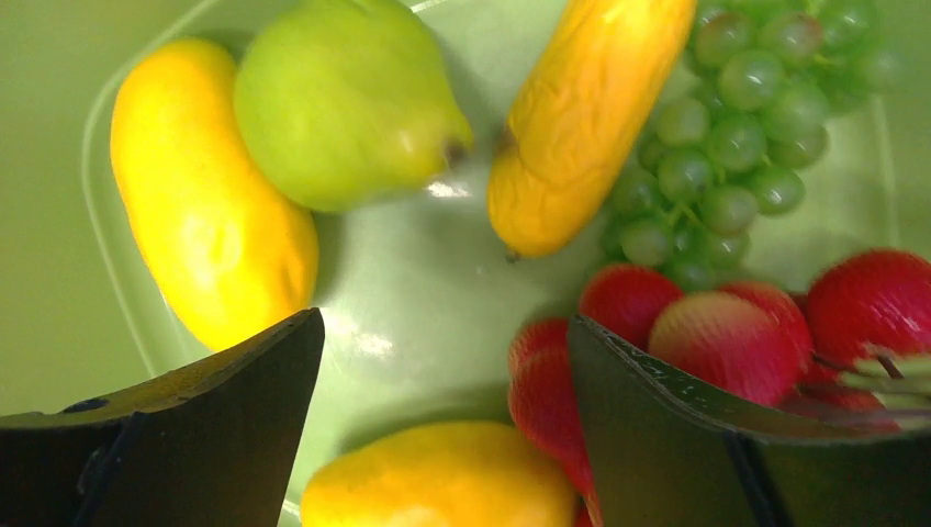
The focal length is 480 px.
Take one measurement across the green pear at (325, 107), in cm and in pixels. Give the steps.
True span ≈ 6.9 cm
Edge pixels: (245, 140), (443, 60)
Span in pixels = sqrt((443 - 245)^2 + (140 - 60)^2) = 214 px
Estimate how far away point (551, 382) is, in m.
0.156
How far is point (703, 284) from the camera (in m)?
0.173
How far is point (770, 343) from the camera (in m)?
0.128
